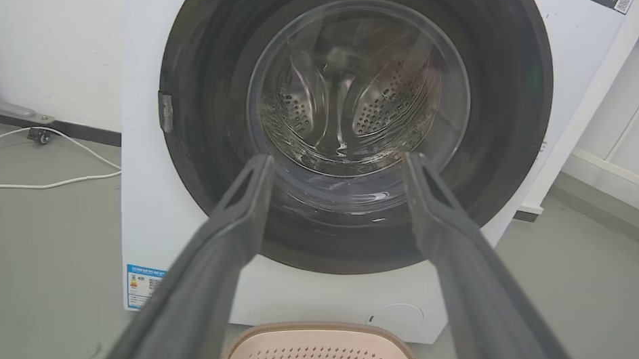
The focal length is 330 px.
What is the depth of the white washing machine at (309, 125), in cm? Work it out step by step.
True size: about 61.7 cm
Endpoints: (122, 125), (565, 125)
Size in the image = 565 - 122 = 443 px
Distance = focal length * true size / size in the image = 330 * 61.7 / 443 = 46.0 cm
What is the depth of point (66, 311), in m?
0.58
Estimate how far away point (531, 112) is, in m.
0.43
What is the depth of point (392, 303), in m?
0.62
